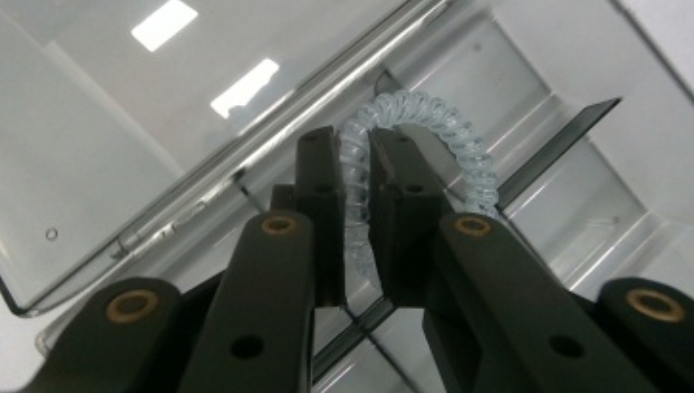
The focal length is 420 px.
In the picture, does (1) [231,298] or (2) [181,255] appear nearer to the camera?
(1) [231,298]

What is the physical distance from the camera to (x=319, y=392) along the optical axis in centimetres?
15.0

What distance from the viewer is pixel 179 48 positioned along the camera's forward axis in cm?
14.9

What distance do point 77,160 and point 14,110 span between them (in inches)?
1.06

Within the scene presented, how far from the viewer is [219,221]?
5.73 inches

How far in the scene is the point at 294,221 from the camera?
0.267 ft

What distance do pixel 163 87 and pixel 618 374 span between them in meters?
0.151

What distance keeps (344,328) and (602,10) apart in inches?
5.28

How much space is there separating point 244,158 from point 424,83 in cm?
8.6

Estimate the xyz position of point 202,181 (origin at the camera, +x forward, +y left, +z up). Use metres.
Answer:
(0.106, 0.038, 0.004)

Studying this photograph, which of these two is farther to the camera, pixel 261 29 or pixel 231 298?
pixel 261 29

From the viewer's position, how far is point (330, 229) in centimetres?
8.7

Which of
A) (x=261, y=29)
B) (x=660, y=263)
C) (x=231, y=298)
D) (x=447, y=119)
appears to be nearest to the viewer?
(x=231, y=298)

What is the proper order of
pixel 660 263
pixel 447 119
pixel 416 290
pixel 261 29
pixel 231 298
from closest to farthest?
1. pixel 231 298
2. pixel 416 290
3. pixel 447 119
4. pixel 261 29
5. pixel 660 263

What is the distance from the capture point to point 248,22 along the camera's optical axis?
154mm

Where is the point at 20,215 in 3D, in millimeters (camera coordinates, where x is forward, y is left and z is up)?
(136, 112, -7)

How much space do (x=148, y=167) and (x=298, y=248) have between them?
96mm

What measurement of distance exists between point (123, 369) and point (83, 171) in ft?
0.376

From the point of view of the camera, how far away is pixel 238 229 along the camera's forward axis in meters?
0.147

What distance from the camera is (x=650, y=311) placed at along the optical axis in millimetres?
63

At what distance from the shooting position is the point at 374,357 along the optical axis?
6.08 inches

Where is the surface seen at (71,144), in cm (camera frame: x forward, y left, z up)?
(14.0, 9.6, 1.8)

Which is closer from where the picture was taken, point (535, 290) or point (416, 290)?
point (535, 290)
